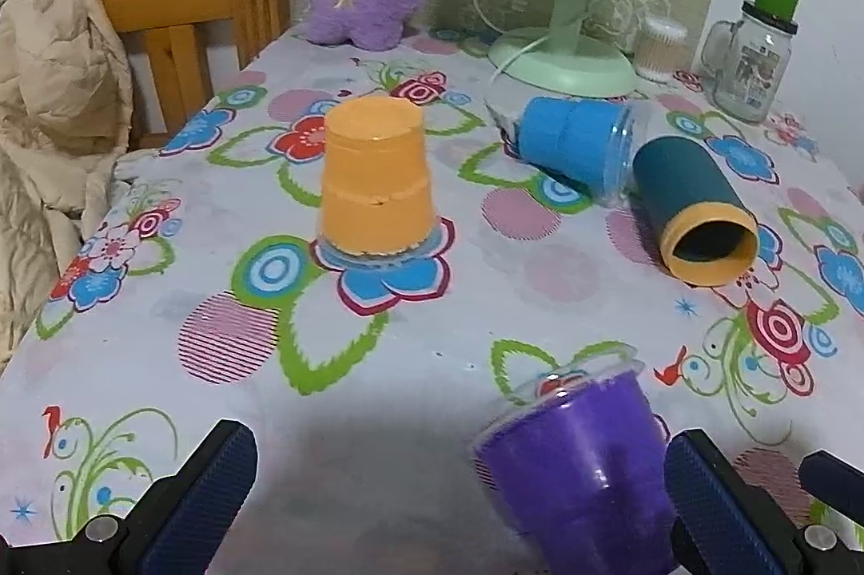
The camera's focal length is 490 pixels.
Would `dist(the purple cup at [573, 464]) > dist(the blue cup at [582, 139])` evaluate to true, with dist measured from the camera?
no

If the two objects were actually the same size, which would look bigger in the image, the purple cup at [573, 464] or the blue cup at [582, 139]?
the purple cup

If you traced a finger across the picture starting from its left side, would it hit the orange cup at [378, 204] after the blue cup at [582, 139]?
no

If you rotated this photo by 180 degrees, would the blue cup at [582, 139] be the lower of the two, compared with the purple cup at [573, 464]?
yes

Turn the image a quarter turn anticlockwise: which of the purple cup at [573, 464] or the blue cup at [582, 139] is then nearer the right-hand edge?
the purple cup

